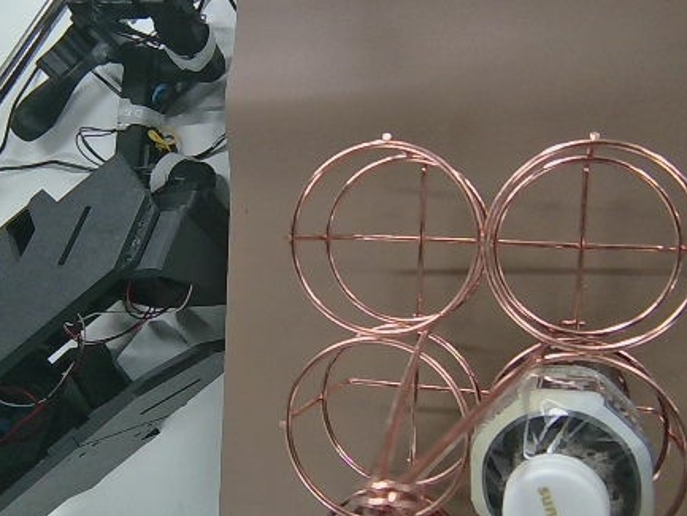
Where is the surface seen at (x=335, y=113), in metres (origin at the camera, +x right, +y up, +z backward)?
(-0.006, 0.095, -0.493)

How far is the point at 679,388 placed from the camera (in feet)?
1.387

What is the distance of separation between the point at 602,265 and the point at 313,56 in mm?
228

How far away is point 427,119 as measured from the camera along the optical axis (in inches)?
18.63

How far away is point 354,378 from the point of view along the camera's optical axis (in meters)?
0.486

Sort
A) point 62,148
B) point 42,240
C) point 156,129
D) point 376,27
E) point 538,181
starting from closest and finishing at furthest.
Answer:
point 538,181, point 376,27, point 42,240, point 156,129, point 62,148

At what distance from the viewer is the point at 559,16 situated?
17.63 inches

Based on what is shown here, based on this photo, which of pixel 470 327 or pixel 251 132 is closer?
pixel 470 327

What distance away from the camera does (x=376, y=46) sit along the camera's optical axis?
1.591ft

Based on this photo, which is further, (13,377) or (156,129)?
(156,129)

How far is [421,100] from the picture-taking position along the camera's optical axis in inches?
18.68

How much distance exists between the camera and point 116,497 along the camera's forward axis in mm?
672

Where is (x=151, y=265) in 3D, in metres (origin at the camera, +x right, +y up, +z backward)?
(-0.130, -0.005, -0.494)

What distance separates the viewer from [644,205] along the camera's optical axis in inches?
16.95

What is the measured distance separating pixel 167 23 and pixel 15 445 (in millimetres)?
354

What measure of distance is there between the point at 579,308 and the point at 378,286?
124 mm

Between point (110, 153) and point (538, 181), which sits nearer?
point (538, 181)

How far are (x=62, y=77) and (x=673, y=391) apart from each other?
0.506 meters

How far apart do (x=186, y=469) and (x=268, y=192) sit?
28.4 cm

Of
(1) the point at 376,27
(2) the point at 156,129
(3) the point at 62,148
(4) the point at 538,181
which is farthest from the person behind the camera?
(3) the point at 62,148

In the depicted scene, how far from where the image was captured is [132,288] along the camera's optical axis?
1.874 feet

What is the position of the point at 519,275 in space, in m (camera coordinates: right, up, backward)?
(0.106, -0.011, -0.453)

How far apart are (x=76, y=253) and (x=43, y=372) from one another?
13.8 cm
